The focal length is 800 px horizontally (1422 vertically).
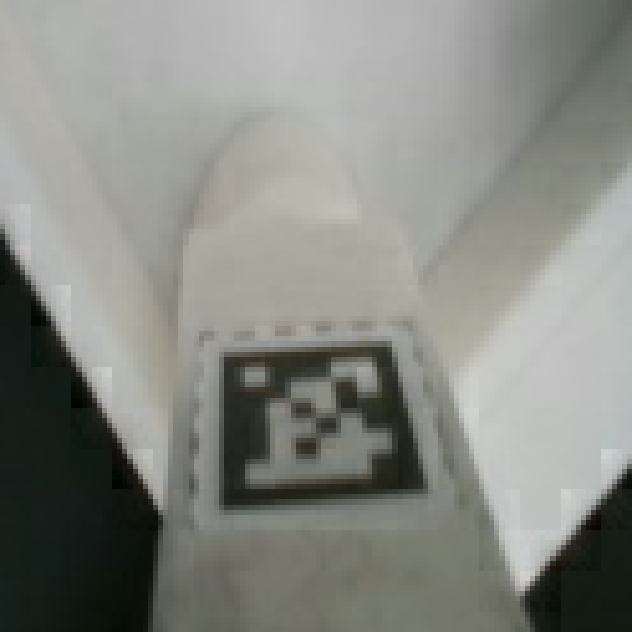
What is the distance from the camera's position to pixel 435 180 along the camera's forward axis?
0.156m

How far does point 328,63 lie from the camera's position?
14.9cm

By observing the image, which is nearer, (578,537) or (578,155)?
(578,155)

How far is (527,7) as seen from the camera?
15.2 cm

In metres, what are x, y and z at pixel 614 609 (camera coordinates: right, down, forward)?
(0.066, 0.037, 0.182)

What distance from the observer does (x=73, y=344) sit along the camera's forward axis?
0.127 metres

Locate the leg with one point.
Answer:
(318,522)

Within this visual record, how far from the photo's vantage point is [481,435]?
13.9cm

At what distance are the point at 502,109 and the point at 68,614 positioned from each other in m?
0.103

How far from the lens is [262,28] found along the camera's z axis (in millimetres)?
146

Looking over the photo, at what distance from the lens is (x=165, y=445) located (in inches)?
5.23

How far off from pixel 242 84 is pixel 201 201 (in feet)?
0.047

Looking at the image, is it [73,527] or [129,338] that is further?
[73,527]

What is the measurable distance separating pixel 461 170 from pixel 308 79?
0.032m

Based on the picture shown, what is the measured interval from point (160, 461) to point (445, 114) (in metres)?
0.065

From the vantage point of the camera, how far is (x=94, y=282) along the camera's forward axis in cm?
12.8

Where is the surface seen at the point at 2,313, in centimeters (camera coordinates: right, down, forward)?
(-5.9, 0.0, 14.9)
